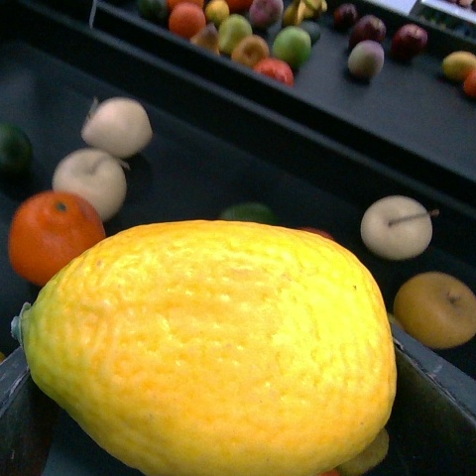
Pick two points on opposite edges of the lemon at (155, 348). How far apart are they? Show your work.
Real span ≈ 7.3 cm
Edges: (22, 348), (394, 348)
Span in the image = 394 - 22 = 372 px
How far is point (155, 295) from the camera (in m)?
0.07
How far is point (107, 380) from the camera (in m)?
0.07
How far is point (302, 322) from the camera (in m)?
0.07
